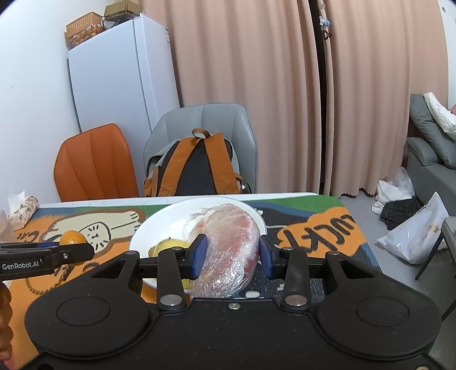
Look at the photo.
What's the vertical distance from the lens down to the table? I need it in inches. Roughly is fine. The camera is at 9 inches.
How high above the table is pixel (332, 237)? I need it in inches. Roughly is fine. It's 0 inches up.
